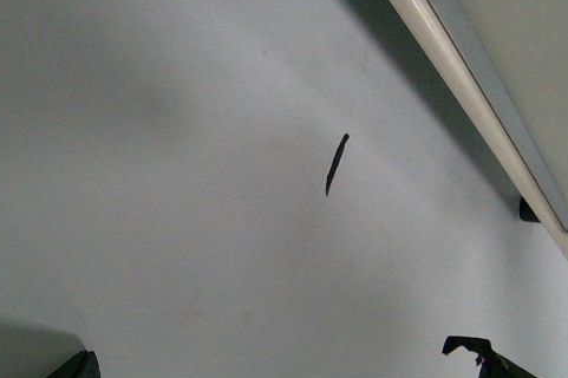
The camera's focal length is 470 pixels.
To grasp the oven at column 520, row 71, the jaws have to slide right.
The gripper's remaining advance to be level with the oven at column 520, row 71 is 8 centimetres.
